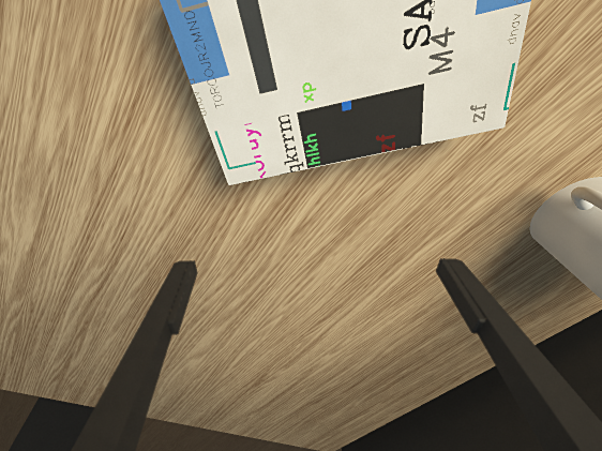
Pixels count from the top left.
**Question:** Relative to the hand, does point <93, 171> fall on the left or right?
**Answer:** left

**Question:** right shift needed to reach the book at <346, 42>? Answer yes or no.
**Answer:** yes

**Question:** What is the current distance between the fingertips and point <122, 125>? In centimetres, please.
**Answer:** 19.8 cm

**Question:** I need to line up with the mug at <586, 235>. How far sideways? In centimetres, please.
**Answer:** right: 23.6 cm

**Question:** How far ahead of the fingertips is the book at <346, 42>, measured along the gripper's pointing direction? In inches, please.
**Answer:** 4.7 in

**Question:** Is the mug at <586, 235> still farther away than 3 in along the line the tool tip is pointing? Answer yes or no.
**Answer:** yes

